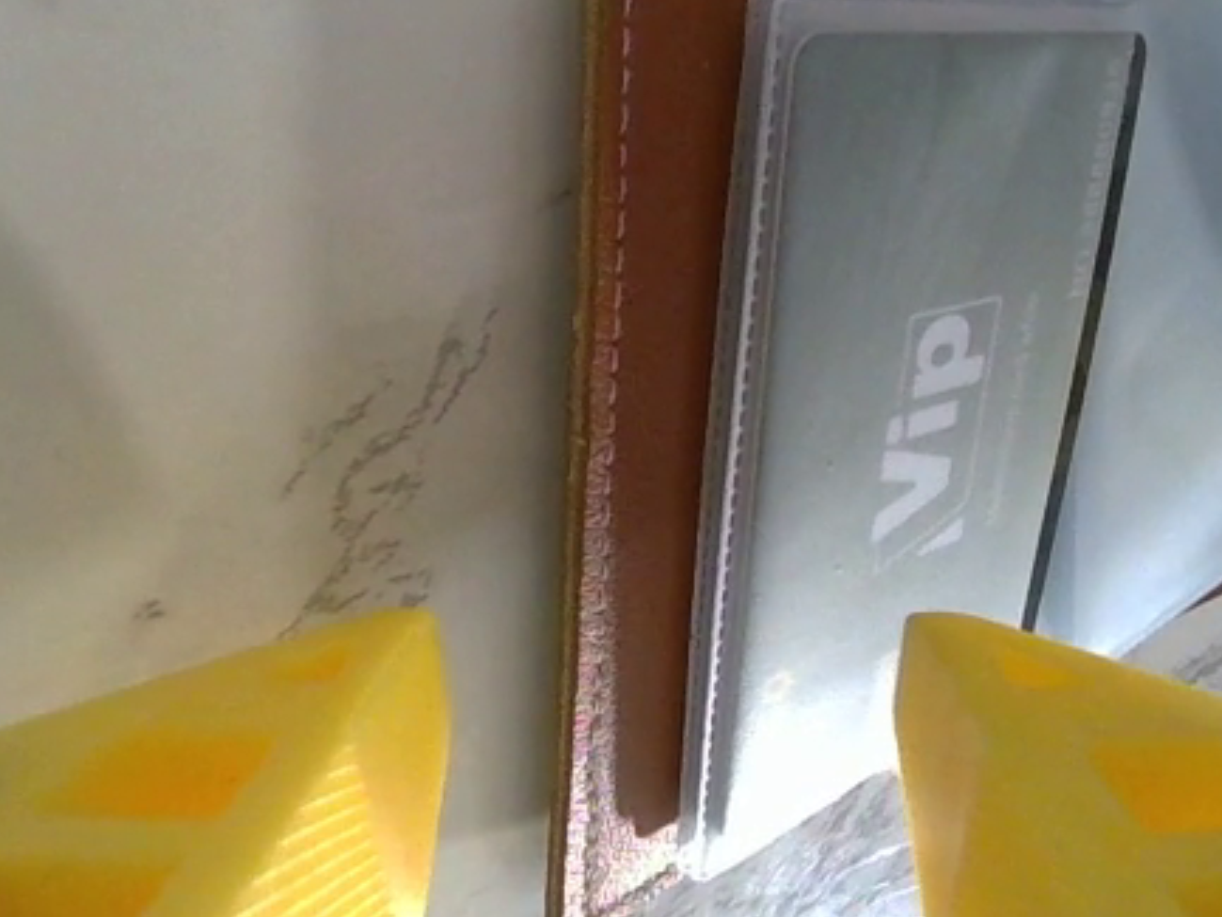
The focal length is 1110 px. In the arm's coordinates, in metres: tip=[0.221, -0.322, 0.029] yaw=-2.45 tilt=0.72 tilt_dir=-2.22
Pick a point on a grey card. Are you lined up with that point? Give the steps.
Grey card: at (938, 413)
Spot straight below the gripper: (607, 617)
Error right in the image ~ 0.039 m
Error up in the image ~ 0.012 m
Image right, in the arm's axes = (cos(yaw), sin(yaw)) = (cos(-2.45), sin(-2.45)) = (-0.770, -0.638)
Image up, in the arm's axes = (-sin(yaw), cos(yaw)) = (0.638, -0.770)
Move = error right * image right + error up * image up = 0.039 * (-0.770, -0.638) + 0.012 * (0.638, -0.770) = (-0.022, -0.034) m
Target = tip + move = (0.221, -0.322) + (-0.022, -0.034) = (0.199, -0.356) m
Distance to move = sqrt((-0.022)**2 + (-0.034)**2) = 0.040 m
Lined up (within 0.02 m)? 0.040 >= 0.02, so no
